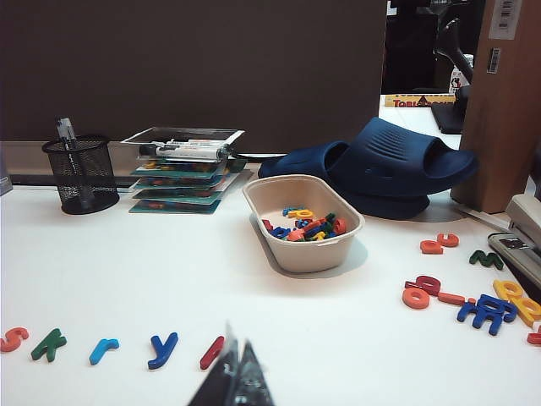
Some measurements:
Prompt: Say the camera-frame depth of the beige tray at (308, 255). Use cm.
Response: 38.9 cm

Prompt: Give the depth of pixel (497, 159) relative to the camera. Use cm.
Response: 48.7 cm

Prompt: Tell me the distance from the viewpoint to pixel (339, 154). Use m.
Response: 0.593 m

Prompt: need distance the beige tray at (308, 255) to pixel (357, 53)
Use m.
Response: 0.401 m

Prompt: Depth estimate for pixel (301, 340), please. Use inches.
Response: 12.9 in

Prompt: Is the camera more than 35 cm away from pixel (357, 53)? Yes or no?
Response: yes

